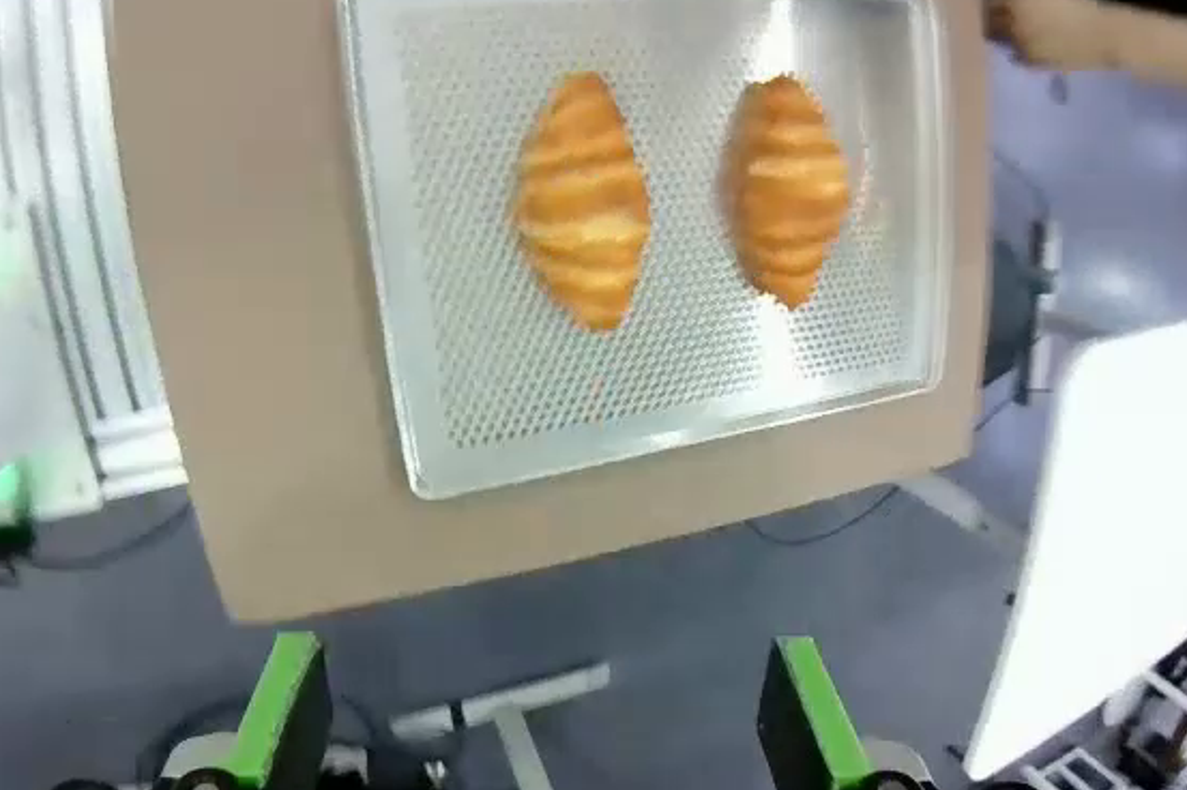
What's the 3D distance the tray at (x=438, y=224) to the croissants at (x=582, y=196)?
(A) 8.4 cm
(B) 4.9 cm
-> A
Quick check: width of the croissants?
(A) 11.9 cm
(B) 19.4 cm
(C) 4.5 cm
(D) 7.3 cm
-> D
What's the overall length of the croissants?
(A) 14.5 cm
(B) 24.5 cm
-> A
